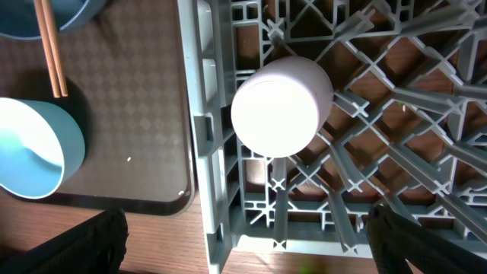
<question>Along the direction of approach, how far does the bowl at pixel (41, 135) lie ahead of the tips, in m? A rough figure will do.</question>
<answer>About 0.22 m</answer>
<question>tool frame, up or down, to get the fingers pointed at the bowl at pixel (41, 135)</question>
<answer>Down</answer>
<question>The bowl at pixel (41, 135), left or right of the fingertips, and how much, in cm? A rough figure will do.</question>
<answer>Left by 26 cm</answer>
